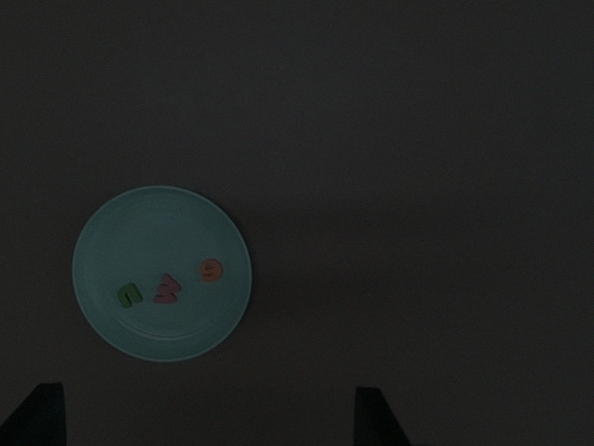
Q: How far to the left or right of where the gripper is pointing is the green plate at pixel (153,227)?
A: Left by 90 millimeters
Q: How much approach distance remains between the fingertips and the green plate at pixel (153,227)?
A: Approximately 394 millimeters
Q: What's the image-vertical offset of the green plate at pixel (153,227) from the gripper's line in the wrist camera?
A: Up by 3 millimeters
